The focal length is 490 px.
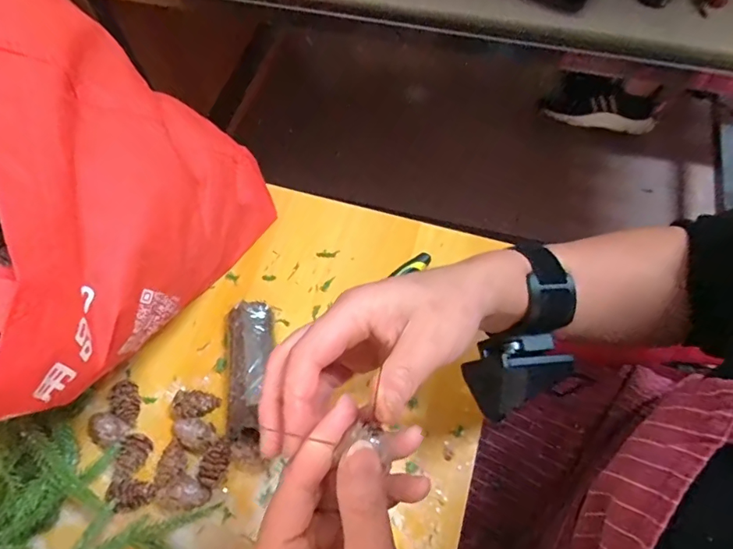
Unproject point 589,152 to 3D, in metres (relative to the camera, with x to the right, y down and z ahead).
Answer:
(0.503, -0.276, 1.104)

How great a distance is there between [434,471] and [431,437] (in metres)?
0.025

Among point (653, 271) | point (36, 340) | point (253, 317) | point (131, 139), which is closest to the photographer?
point (36, 340)

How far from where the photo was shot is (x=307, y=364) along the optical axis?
22.0 cm

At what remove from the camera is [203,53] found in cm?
66.5

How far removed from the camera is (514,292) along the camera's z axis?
0.278 metres

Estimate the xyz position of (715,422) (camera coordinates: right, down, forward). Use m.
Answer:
(0.153, 0.065, 0.214)

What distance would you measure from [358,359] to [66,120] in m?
0.235

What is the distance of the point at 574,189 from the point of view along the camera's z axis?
1.118 meters

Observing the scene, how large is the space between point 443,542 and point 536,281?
0.676 feet

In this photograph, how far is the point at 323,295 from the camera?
44.6cm

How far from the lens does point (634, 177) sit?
43.17 inches

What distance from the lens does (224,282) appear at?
0.455 meters

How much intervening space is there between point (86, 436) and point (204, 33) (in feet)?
1.659

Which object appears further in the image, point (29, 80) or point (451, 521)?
point (451, 521)

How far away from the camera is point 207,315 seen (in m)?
0.442

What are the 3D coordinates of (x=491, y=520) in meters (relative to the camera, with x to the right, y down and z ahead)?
(0.110, 0.216, 0.429)

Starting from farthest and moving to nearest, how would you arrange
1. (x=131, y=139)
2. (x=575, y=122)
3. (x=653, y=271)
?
(x=575, y=122)
(x=131, y=139)
(x=653, y=271)

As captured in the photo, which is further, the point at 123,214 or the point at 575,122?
the point at 575,122

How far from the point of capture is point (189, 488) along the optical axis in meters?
0.358

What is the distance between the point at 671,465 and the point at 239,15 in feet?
2.060

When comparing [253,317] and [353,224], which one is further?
[353,224]

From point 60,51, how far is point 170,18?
350mm
